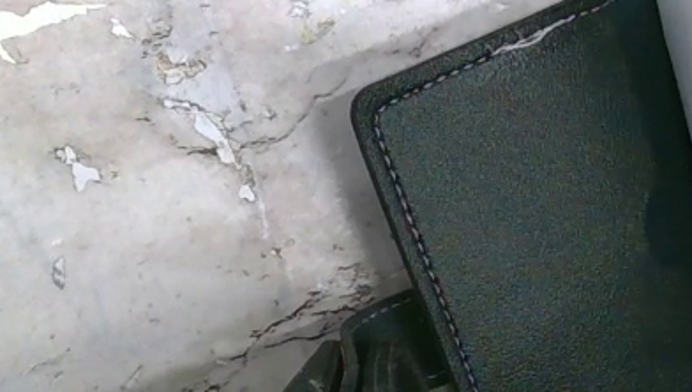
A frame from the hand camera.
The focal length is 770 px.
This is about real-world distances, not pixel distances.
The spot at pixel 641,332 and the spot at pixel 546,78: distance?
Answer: 0.063 meters
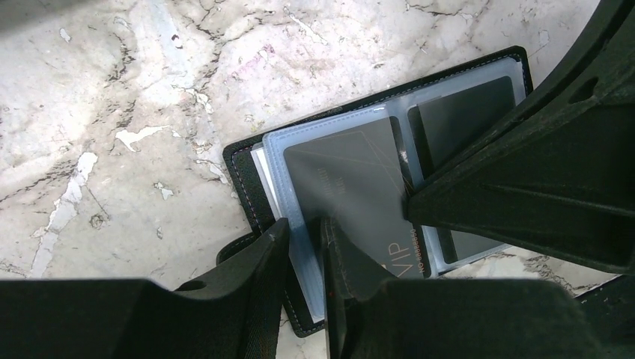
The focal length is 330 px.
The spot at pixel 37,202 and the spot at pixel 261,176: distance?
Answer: 0.091 meters
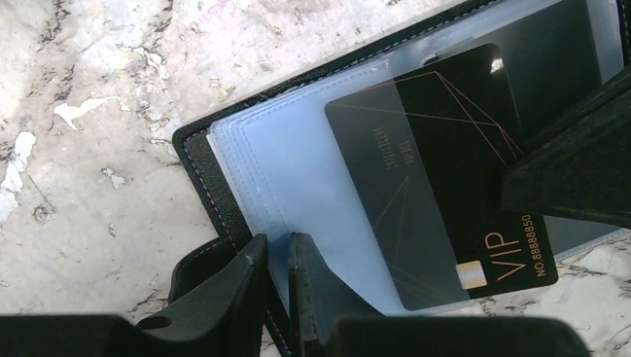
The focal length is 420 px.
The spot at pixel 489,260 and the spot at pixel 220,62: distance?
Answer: 0.116 meters
